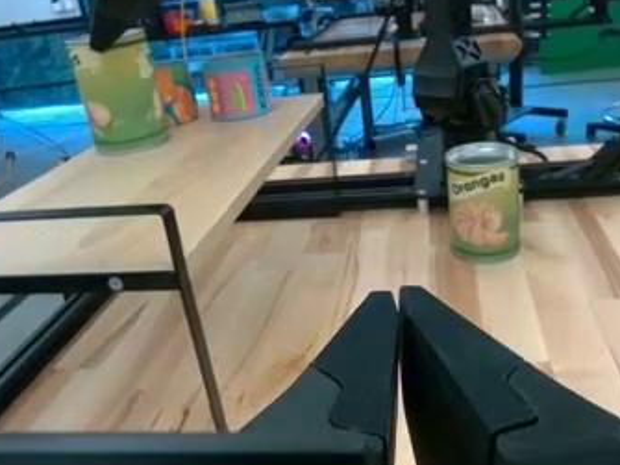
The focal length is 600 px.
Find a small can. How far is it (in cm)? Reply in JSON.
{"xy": [234, 73], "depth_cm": 57.1}
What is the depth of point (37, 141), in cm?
369.0
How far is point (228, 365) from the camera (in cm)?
46.8
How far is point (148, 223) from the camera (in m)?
0.359
